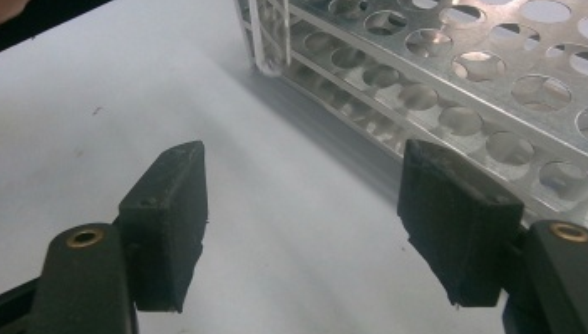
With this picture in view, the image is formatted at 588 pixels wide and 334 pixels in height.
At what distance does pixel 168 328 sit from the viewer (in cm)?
16.6

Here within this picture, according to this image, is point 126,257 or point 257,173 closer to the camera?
point 126,257

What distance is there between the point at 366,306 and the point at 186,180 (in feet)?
0.380

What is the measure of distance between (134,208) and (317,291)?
4.76 inches

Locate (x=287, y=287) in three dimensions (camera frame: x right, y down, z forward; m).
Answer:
(-0.003, 0.058, 0.173)

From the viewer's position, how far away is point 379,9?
0.174 meters

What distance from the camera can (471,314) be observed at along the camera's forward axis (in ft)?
0.523

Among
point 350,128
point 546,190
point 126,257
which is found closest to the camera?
point 126,257

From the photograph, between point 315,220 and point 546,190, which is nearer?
point 546,190

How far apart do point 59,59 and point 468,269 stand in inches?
13.89

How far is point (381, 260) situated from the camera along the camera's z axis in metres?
0.177

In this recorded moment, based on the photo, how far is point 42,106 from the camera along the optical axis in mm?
272

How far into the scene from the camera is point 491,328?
15.5 cm

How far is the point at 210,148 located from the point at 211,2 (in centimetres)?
18.3

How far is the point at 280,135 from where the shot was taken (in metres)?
0.232

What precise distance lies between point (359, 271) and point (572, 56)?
4.79 inches

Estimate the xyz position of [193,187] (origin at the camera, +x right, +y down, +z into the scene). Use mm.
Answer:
(-25, 5, 90)

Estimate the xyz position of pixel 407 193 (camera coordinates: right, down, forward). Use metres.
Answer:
(0.032, 0.007, 0.103)

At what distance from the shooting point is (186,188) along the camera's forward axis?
8.4 centimetres

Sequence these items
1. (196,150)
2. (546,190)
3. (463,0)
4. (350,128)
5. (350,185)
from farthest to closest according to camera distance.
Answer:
(350,128), (350,185), (463,0), (546,190), (196,150)

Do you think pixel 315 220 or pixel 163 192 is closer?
pixel 163 192

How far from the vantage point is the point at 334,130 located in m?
0.231

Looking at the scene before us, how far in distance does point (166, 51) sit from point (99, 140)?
10.0 cm
